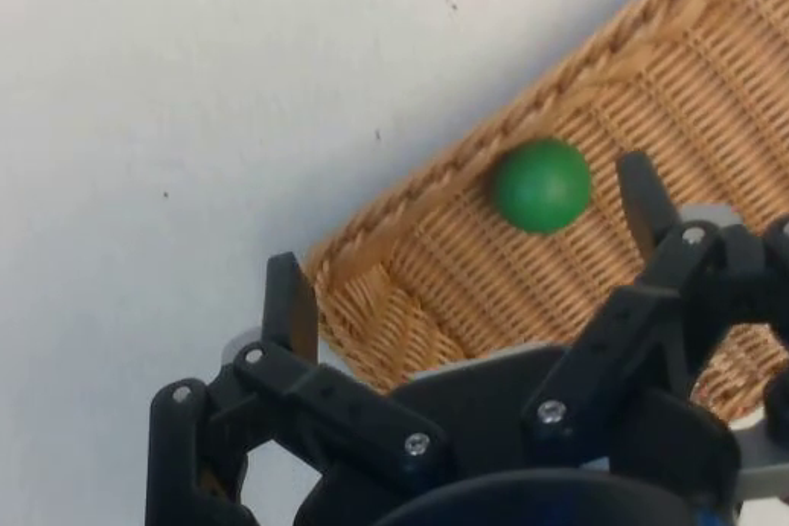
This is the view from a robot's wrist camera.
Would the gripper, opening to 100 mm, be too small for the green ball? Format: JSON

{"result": false}

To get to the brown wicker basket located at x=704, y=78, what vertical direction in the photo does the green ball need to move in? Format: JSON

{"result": "up"}

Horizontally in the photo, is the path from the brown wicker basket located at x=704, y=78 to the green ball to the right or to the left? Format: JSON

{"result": "left"}

